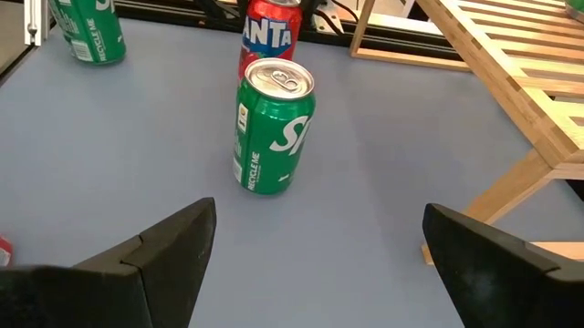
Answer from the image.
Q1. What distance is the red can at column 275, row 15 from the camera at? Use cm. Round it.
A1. ~29 centimetres.

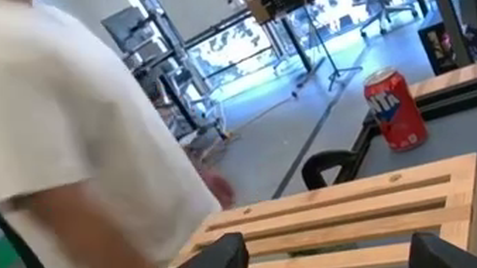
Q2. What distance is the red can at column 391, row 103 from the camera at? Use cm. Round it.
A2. ~70 centimetres.

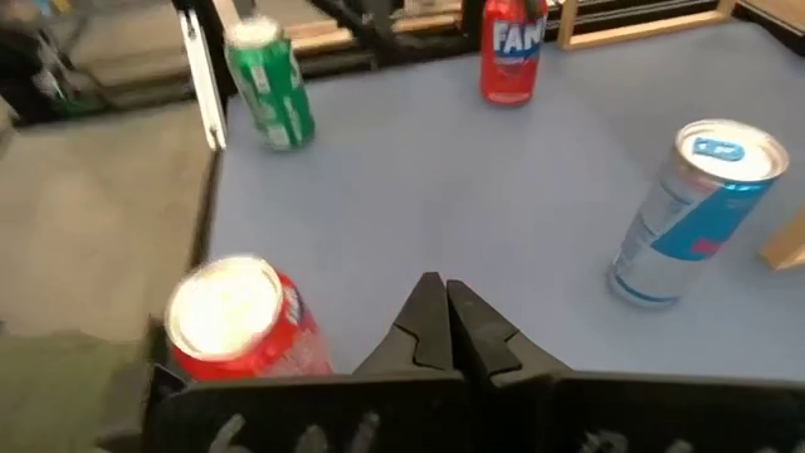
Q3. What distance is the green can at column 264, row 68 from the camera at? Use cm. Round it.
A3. ~39 centimetres.

